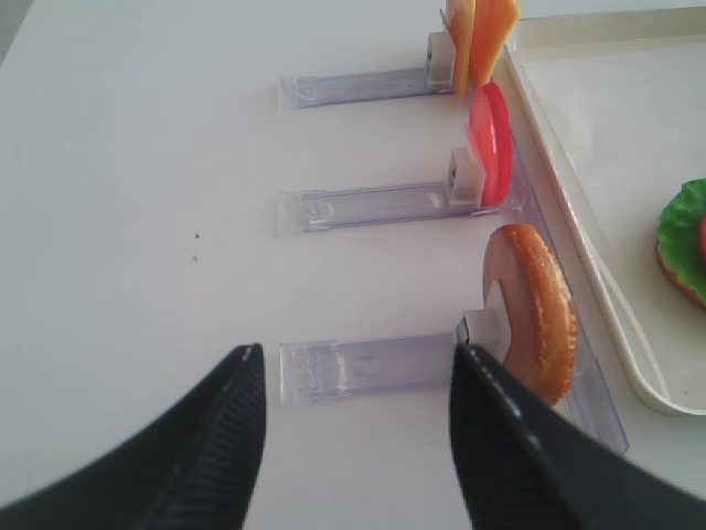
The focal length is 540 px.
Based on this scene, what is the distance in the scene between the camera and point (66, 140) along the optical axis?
0.461m

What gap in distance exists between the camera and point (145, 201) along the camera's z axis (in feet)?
1.369

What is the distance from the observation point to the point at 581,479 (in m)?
0.068

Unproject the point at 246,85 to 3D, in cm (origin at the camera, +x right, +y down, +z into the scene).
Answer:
(-9.9, -14.2, 49.6)

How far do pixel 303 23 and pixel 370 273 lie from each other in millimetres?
306

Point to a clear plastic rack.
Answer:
(368, 367)

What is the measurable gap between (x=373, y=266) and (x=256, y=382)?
0.265 m

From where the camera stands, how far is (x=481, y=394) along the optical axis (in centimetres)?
9.4

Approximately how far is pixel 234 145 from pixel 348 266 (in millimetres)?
156

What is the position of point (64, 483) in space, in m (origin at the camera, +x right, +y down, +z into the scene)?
(-0.036, 0.030, 0.068)

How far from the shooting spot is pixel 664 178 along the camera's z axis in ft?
1.316

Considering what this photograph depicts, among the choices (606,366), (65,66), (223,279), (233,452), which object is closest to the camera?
(233,452)

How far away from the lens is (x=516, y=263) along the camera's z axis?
10.19 inches

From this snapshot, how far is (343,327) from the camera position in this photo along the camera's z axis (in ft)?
1.136

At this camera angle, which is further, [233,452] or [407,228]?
[407,228]

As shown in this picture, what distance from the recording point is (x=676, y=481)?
284 mm

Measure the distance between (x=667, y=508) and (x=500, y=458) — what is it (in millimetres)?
28

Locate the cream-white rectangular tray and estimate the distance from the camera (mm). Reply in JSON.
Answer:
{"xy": [575, 209], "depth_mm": 391}

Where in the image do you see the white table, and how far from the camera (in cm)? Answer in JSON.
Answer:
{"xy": [145, 165], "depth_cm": 44.1}

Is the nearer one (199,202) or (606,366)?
(606,366)
